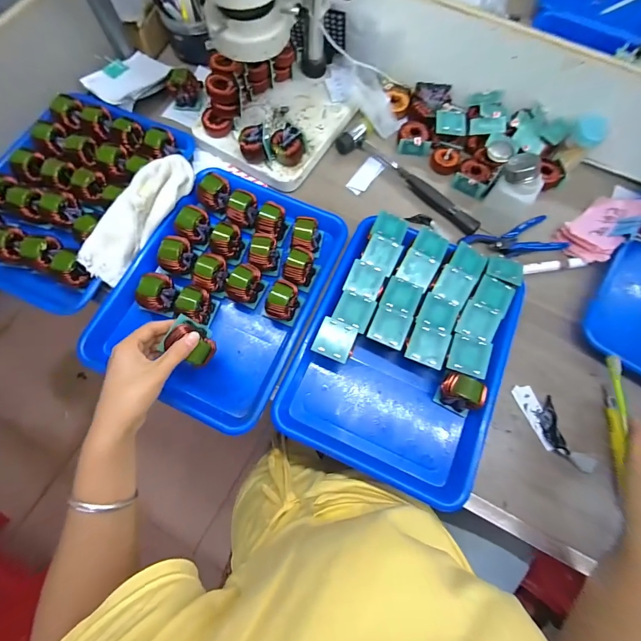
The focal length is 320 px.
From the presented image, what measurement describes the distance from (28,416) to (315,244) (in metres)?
1.640

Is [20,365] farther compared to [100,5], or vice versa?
[20,365]

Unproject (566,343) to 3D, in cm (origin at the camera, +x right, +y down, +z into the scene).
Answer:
(34.5, 3.2, 45.2)

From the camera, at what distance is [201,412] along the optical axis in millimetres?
398

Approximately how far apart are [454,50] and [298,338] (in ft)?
1.727

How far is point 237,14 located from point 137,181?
23.3 centimetres

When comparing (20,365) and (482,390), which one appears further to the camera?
(20,365)

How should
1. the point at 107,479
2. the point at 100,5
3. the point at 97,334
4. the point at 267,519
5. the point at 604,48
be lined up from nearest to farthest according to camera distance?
the point at 107,479
the point at 267,519
the point at 97,334
the point at 100,5
the point at 604,48

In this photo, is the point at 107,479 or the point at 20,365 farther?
the point at 20,365

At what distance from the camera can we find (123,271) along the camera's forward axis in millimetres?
436

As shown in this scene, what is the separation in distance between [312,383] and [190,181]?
13.15 inches

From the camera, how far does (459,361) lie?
393 mm

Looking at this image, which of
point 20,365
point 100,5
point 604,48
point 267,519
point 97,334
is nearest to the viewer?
point 267,519

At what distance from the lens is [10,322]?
1.238 meters

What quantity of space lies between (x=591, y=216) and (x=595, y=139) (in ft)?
0.375

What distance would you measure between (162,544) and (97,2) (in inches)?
51.04

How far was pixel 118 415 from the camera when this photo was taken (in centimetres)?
29.2

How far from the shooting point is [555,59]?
1.546 feet

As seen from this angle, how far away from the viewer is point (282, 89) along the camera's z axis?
0.551 meters

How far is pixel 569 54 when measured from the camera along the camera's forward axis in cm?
46.2

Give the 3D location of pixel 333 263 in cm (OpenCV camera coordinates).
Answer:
(1.9, -8.1, 45.9)

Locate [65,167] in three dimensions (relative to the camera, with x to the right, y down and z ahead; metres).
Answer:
(-0.366, -0.220, 0.463)

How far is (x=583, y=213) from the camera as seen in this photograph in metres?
0.531
